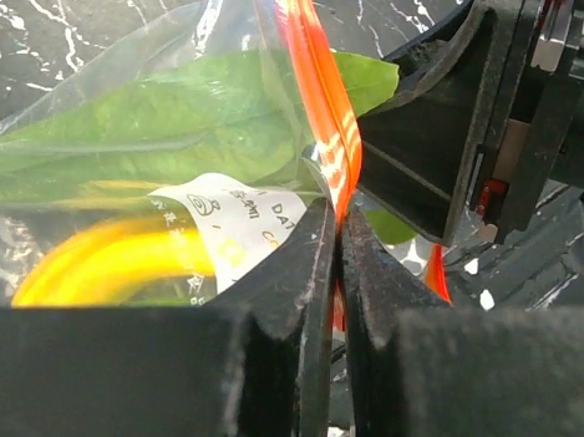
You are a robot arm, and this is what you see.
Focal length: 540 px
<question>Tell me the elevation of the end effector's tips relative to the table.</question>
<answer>9.0 inches</answer>
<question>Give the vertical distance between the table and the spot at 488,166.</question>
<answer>8.7 inches</answer>
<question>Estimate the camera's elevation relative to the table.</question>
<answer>14.5 inches</answer>
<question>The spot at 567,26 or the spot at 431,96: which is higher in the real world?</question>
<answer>The spot at 567,26</answer>
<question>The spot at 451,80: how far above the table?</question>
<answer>9.1 inches</answer>
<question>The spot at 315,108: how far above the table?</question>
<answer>9.5 inches</answer>
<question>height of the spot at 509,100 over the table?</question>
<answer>9.7 inches</answer>
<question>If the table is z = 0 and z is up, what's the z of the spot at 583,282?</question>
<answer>0.0 inches</answer>
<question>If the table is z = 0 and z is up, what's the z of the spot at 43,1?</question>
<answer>0.0 inches</answer>
